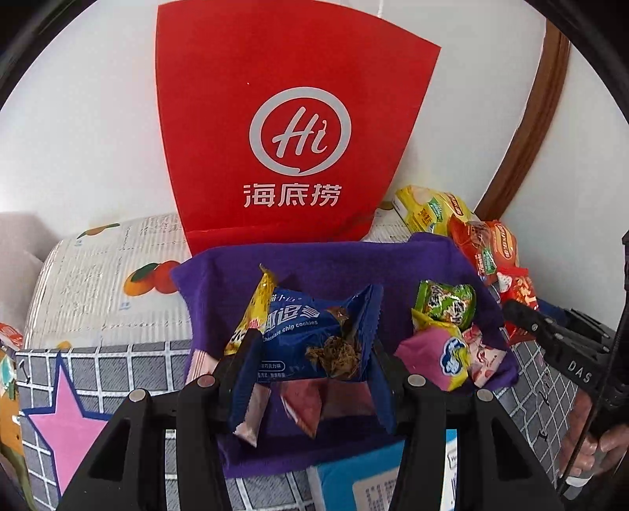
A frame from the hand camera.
What distance separates the surface at (337, 435) from the camera?
(A) 4 centimeters
(B) 2 centimeters
(C) 8 centimeters
(D) 17 centimeters
Answer: (D)
What is the depth value of the surface at (422, 319)?
(A) 22 centimeters
(B) 7 centimeters
(C) 4 centimeters
(D) 13 centimeters
Answer: (A)
Judging from the image, how far is the surface at (133, 175) from the surface at (365, 455)?
(A) 39 centimeters
(B) 85 centimeters
(C) 8 centimeters
(D) 18 centimeters
Answer: (A)
how far away is the surface at (343, 464) from the surface at (337, 435)
(A) 10 centimeters
(B) 5 centimeters
Answer: (B)
How far away from the viewer does the surface at (365, 455) sit?
(A) 7 centimeters
(B) 12 centimeters
Answer: (B)
Please report the distance between the lens and the surface at (329, 400).
(A) 30 centimeters
(B) 15 centimeters
Answer: (B)
